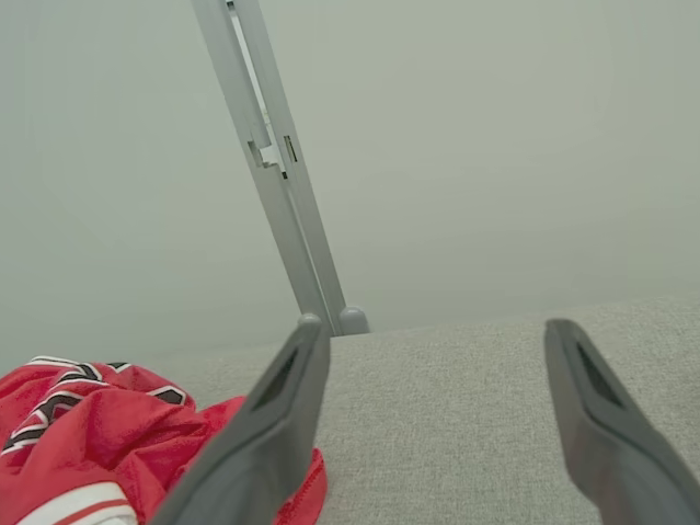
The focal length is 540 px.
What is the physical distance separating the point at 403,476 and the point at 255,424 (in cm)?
23.7

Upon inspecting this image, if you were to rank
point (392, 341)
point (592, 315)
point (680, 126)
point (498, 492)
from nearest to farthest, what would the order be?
point (498, 492)
point (592, 315)
point (392, 341)
point (680, 126)

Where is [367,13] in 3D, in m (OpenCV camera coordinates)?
(0.023, -0.299, 0.668)

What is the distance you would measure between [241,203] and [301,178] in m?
0.099

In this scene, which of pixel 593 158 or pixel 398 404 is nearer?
pixel 398 404

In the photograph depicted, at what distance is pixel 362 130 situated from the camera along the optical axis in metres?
0.725

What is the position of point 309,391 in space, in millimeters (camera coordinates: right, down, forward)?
(-7, 22, 94)

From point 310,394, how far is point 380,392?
29.5 centimetres

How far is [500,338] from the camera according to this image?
42.1 centimetres

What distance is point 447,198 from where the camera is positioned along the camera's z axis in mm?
736

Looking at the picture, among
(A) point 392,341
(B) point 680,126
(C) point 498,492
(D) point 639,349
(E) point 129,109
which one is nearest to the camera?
(C) point 498,492

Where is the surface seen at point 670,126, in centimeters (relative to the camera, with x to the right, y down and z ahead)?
(40.3, -17.2, 64.3)

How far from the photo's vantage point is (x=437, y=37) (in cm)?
66.2

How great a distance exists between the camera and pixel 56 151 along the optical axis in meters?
0.823

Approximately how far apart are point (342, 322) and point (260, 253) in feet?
0.529

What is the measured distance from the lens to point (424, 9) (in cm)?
65.4

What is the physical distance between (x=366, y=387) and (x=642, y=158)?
509 millimetres

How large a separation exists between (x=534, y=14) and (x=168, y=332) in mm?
713

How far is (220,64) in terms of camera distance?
28.83 inches

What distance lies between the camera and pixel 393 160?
0.731 meters

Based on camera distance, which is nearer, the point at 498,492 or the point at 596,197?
the point at 498,492

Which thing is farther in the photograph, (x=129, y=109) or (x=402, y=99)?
(x=129, y=109)

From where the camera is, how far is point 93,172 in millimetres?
826
